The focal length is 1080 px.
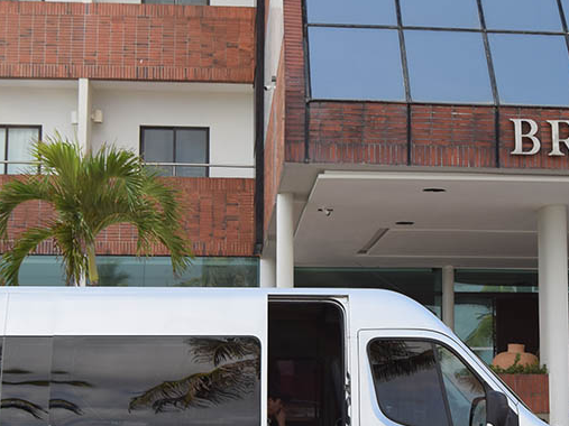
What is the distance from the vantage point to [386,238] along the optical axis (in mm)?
18127

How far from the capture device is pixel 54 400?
746cm

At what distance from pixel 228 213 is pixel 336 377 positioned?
502 inches

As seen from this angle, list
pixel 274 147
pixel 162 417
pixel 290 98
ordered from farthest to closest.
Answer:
1. pixel 274 147
2. pixel 290 98
3. pixel 162 417

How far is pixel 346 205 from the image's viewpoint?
14.9 metres

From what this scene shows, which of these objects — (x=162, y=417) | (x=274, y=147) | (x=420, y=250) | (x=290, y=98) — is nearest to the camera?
(x=162, y=417)

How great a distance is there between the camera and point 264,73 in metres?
21.0

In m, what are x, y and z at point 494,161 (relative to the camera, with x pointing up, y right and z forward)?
(0.61, 2.51, 12.85)

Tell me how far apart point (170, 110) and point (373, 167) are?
407 inches

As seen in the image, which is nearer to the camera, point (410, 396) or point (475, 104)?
point (410, 396)

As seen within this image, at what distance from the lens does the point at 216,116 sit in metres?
22.2

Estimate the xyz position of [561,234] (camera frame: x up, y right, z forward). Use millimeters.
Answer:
(-299, 3823, 14703)

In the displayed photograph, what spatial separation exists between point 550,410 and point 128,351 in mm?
8432

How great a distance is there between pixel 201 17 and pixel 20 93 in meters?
3.96

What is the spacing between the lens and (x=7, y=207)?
47.9 ft

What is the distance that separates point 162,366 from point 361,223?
9294 millimetres

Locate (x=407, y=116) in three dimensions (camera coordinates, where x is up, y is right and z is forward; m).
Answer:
(1.14, 1.46, 12.78)

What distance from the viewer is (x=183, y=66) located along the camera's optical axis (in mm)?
21788

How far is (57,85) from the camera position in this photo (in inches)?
870

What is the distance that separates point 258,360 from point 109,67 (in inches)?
591

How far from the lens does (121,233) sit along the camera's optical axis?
21.1 m

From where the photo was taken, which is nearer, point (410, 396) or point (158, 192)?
point (410, 396)

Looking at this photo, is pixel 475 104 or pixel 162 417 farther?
pixel 475 104
